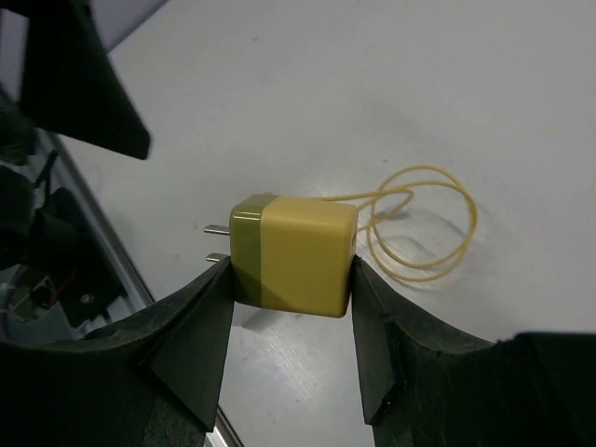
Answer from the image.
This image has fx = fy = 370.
1. Which is closest to the camera between the spot at [362, 92] and the spot at [288, 325]? Reply in plain English.
The spot at [288, 325] is nearer the lens.
2. How far from the camera would you say the spot at [115, 254] is? Reply in plain English.
Close to 0.43m.
3. how much further back is the spot at [400, 99] compared to the spot at [530, 168]
Reply in plain English.
Around 0.07m deeper.
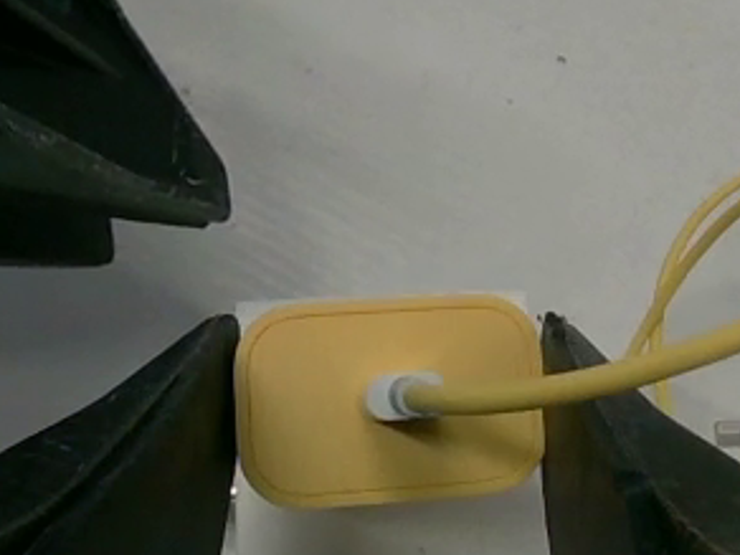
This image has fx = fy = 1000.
4. How far from the camera would you say the spot at [497, 117] is? Reply in plain English.
Close to 0.28m.
5. how much further back is the spot at [470, 115] compared to the spot at [249, 462]
Reply in plain English.
Around 0.15m deeper.
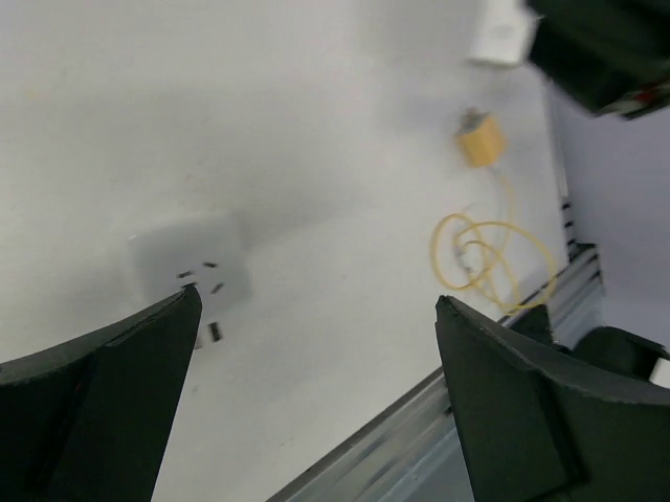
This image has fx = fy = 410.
6. How far from the camera would you say the spot at [644, 228] is? Reply in plain English.
Close to 0.59m.
7. how much further back is the spot at [602, 257] compared to the spot at [170, 210]
Reply in plain English.
Around 0.38m deeper.
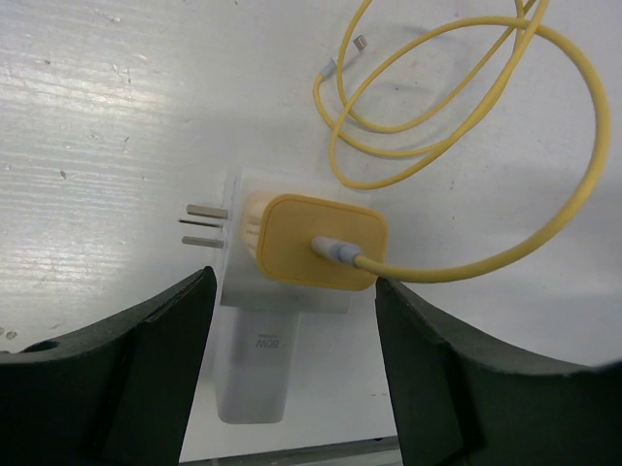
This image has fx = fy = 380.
8. How far from the camera would you say the spot at [114, 200] is? Reply in plain English.
Close to 0.19m.
9. how much further back is the spot at [97, 42] compared to the spot at [455, 380]
Reply in plain English.
Around 0.11m deeper.
